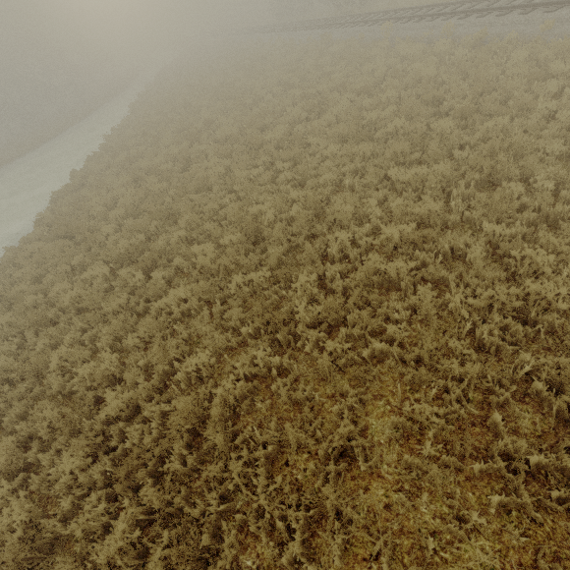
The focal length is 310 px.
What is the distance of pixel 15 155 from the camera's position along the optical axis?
3194 centimetres

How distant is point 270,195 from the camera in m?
9.59

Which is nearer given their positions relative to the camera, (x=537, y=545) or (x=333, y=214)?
(x=537, y=545)

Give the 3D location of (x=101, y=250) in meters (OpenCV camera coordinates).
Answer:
(-6.34, -1.22, 10.84)

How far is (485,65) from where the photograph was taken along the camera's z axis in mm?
11051

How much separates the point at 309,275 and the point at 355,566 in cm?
465

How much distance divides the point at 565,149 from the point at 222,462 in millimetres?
9534

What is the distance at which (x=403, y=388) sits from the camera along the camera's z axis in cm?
485

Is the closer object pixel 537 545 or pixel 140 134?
pixel 537 545

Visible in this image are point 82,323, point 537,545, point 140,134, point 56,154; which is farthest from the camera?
point 56,154

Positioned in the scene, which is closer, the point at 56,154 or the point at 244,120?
the point at 244,120

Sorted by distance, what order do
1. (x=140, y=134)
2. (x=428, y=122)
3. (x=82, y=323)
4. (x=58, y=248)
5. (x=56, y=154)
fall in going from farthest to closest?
1. (x=56, y=154)
2. (x=140, y=134)
3. (x=58, y=248)
4. (x=428, y=122)
5. (x=82, y=323)

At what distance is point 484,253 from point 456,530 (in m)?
4.33

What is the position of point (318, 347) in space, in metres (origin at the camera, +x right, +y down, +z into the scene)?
(0.62, 1.14, 5.80)

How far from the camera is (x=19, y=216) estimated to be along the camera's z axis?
727 inches

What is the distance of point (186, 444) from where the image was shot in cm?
505

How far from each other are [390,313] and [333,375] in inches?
56.7

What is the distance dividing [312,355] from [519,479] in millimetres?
3080

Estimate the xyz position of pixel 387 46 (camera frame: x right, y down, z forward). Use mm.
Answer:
(5324, -12379, 16125)

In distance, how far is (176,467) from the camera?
186 inches

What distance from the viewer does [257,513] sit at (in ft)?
14.1

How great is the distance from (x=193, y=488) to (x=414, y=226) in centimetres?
608

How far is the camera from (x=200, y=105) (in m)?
19.9
